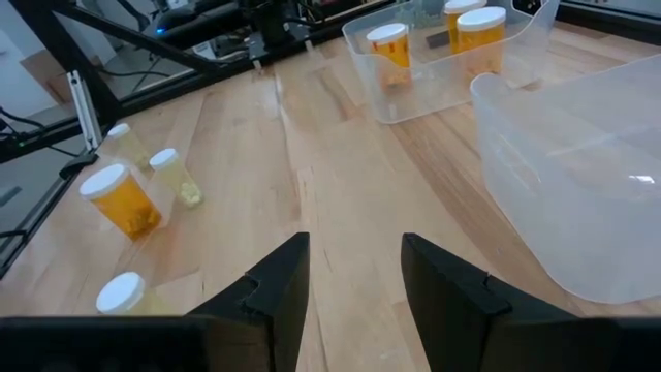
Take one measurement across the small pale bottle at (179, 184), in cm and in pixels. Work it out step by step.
True span ≈ 6.4 cm
Edges: (159, 152), (192, 205)
Span in the image = √((192 - 159)² + (205 - 152)²) = 62 px
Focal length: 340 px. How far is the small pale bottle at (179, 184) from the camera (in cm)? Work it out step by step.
Distance = focal length × true span / span in the image = 340 × 6.4 / 62 = 35.1 cm
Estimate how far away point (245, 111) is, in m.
0.52
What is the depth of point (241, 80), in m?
0.64
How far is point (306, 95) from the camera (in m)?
0.49
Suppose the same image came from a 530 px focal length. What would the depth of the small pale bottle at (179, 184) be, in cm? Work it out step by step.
Distance = focal length × true span / span in the image = 530 × 6.4 / 62 = 54.7 cm
